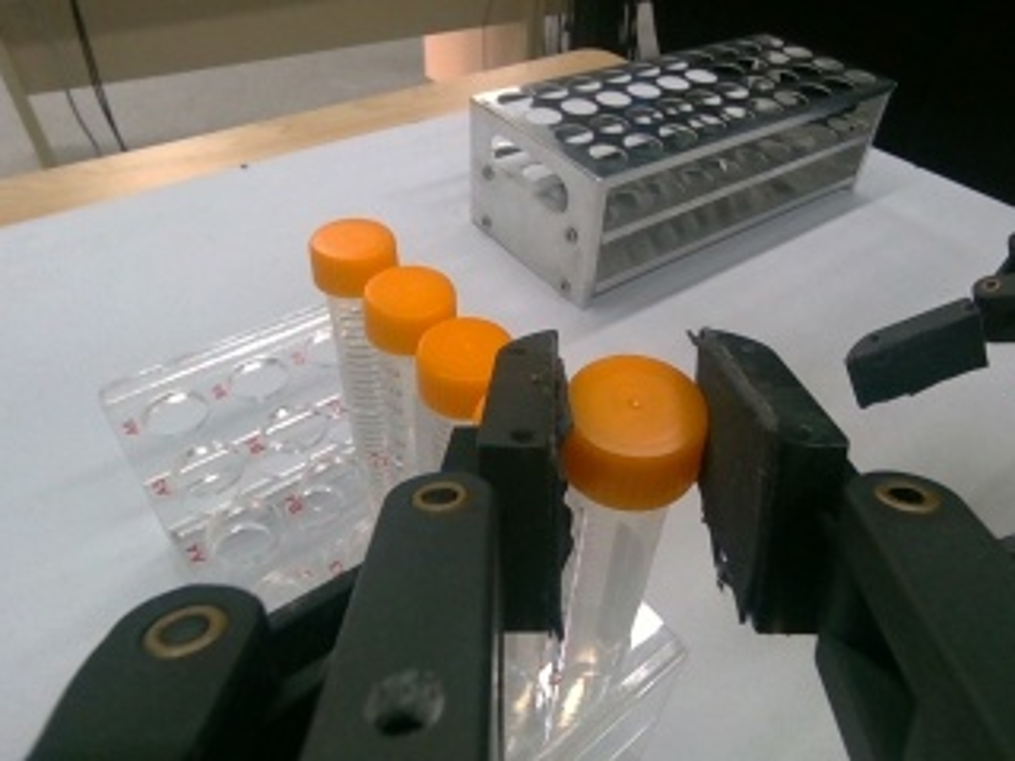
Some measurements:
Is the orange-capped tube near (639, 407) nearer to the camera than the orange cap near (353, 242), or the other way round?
orange-capped tube
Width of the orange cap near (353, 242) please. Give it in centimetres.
1.9
